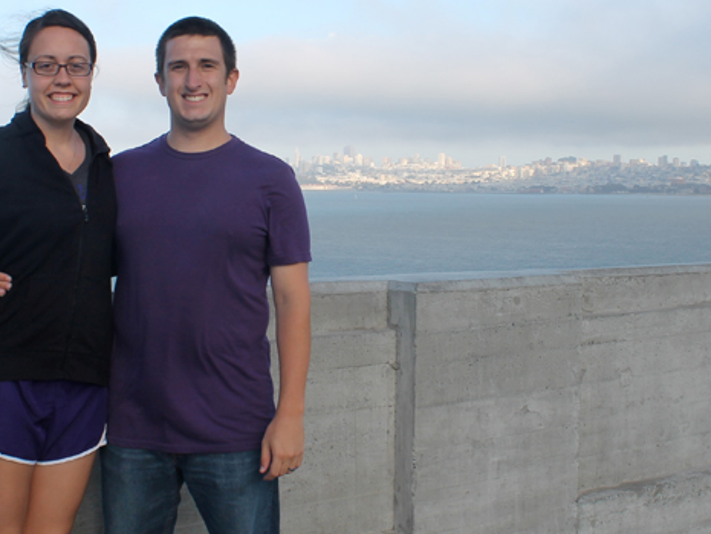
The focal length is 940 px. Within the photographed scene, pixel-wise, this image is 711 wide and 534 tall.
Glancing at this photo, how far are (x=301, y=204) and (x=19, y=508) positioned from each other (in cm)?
107

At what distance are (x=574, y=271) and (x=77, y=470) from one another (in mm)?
2238

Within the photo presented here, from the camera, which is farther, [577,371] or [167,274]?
[577,371]

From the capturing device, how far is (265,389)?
261 centimetres

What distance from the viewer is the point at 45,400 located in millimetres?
2427

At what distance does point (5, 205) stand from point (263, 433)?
0.88 metres

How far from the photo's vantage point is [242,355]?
8.36 ft

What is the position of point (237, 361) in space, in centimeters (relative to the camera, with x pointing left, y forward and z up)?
(31, 254, -25)

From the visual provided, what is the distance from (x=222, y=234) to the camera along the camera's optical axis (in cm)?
249

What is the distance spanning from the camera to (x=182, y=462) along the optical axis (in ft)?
8.55

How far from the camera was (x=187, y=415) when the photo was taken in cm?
251

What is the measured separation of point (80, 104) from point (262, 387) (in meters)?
0.89

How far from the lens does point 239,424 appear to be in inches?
100

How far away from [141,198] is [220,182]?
0.22 meters

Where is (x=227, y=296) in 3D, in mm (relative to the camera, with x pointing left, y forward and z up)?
(339, 2518, -77)

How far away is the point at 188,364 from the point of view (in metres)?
2.52

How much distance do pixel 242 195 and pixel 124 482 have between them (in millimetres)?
842

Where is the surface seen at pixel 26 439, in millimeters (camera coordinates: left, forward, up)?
(818, 2391, -431)

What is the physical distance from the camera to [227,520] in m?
2.60

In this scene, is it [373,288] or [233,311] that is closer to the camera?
[233,311]
